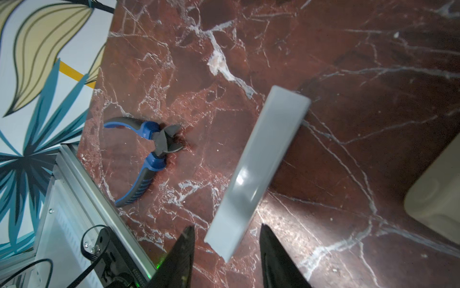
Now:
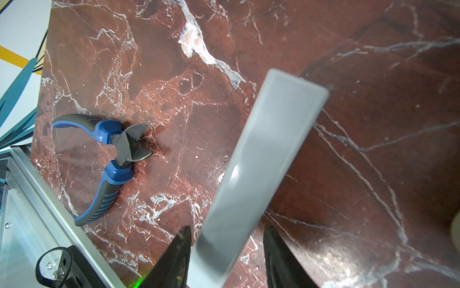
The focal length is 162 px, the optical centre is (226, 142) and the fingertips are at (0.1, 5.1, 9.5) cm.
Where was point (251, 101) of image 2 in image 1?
[261, 108]
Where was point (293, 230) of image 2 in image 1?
[292, 206]
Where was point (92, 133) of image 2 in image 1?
[137, 130]
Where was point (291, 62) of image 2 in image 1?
[290, 80]
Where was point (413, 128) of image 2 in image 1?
[377, 127]
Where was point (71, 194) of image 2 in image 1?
[110, 182]
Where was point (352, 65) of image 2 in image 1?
[334, 83]
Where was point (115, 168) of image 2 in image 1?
[154, 157]
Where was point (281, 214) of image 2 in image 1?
[283, 194]
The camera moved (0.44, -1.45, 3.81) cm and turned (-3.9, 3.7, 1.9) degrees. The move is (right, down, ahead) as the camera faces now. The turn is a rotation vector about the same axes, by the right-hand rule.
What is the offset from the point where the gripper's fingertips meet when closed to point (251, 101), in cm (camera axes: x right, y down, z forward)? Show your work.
Same point in image 1: (261, 108)
Lens distortion: small
With the camera's turn undone = (261, 108) rotated by (3.9, -3.7, -1.9) degrees = (249, 96)
Shift in y = 96 - 101 = -5 px, too small to triangulate
Estimated depth ~ 11.2 cm
Right of the camera ~ 1.8 cm
Down from the camera ~ -2.6 cm
Offset = (right, down, depth) - fingertips = (1.8, -2.6, 11.2) - (0.1, 5.1, 9.5) = (1.7, -7.7, 1.7) cm
Between the fingers? no
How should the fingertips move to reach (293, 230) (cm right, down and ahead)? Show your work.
Same point in image 1: (292, 206)
Lens distortion: small
With the camera's turn undone = (292, 206) rotated by (3.9, -3.7, -1.9) degrees = (281, 190)
Shift in y = 190 - 230 = -40 px
Pixels from centre = 190 - 142 = 48 px
Depth = (focal length * move down - pixels from centre * move ahead) / shift = (162 * (-1.45) - 48 * 3.81) / (-40) = (-234.9 - 182.88) / (-40) = -417.78 / (-40) = 10.4 cm
Right of the camera ~ 4.3 cm
Down from the camera ~ 5.3 cm
Offset = (right, down, depth) - fingertips = (4.3, 5.3, 10.4) - (0.1, 5.1, 9.5) = (4.2, 0.2, 0.9) cm
Between the fingers? maybe
